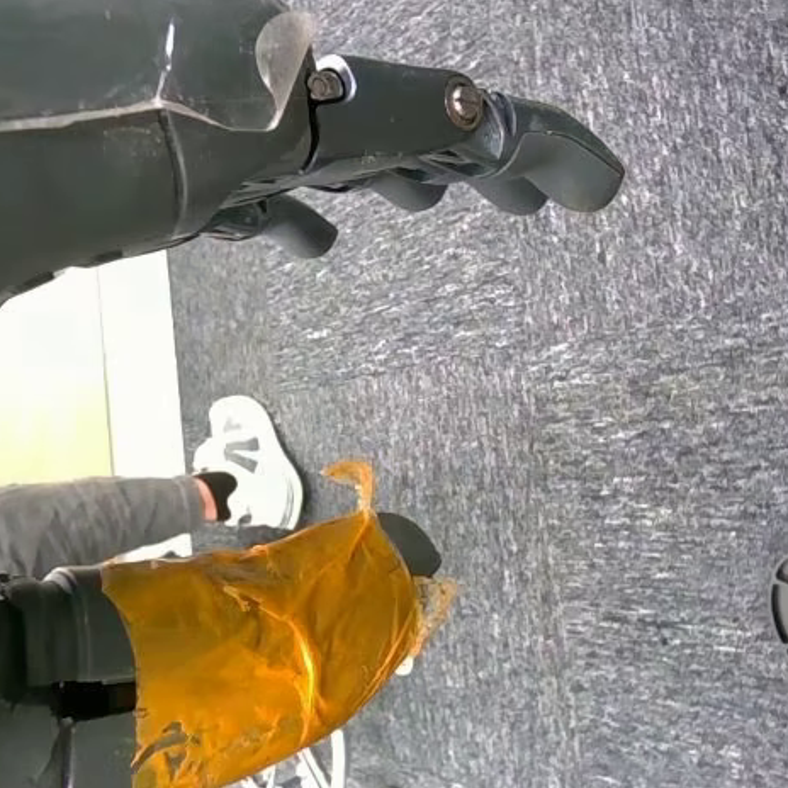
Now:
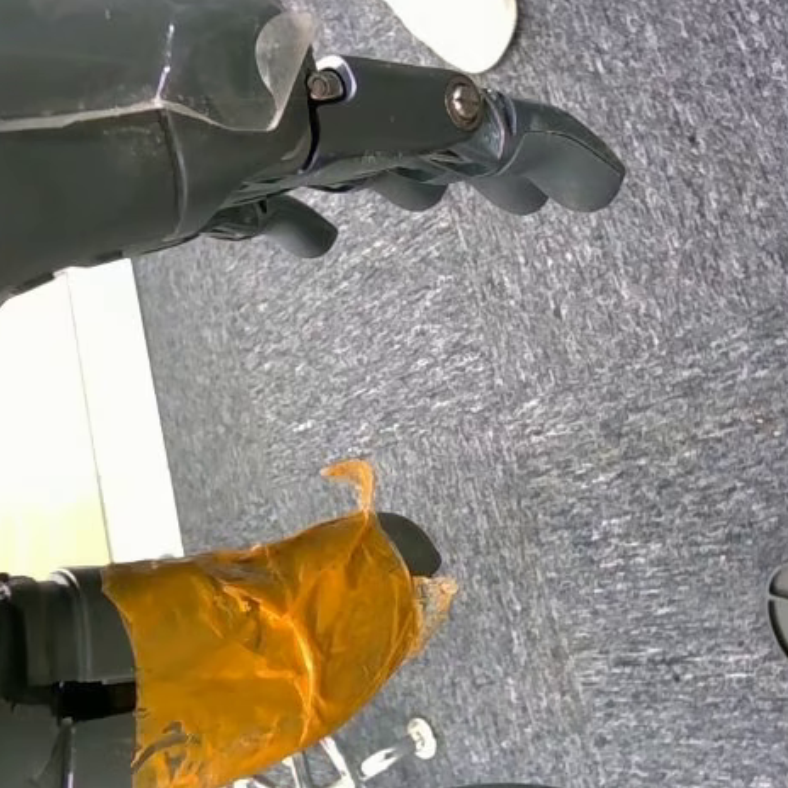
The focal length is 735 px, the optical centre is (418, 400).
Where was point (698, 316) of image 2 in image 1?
[753, 284]
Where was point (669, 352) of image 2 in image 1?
[715, 317]
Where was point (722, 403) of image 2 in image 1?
[761, 379]
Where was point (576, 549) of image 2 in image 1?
[583, 501]
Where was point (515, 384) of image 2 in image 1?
[545, 325]
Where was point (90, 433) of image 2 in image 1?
[99, 310]
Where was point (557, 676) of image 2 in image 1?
[544, 620]
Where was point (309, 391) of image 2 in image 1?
[329, 299]
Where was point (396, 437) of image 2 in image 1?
[413, 360]
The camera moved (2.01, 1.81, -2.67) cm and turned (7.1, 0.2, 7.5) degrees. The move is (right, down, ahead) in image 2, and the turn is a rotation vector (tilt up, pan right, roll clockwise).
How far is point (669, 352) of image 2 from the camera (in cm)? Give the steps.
Same point in image 1: (715, 317)
Lens distortion: small
Corrected for the turn = (715, 317) rotated by (-7.1, -0.2, -7.5) degrees = (702, 371)
Parallax in x = 702 − 669 = 33 px
Pixels from centre = 702 − 418 = 284 px
Depth = (focal length × move right − pixels from centre × move ahead) / parallax = (735 × 2.01 − 284 × (-2.67)) / 33 = (1477.35 − (-758.28)) / 33 = 2235.63 / 33 = 67.7 cm
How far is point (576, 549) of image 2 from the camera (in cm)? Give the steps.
Same point in image 1: (583, 501)
Lens distortion: small
Corrected for the turn = (583, 501) rotated by (-7.1, -0.2, -7.5) degrees = (602, 572)
Parallax in x = 602 − 576 = 26 px
Pixels from centre = 602 − 418 = 184 px
Depth = (focal length × move right − pixels from centre × move ahead) / parallax = (735 × 2.01 − 184 × (-2.67)) / 26 = (1477.35 − (-491.28)) / 26 = 1968.63 / 26 = 75.7 cm
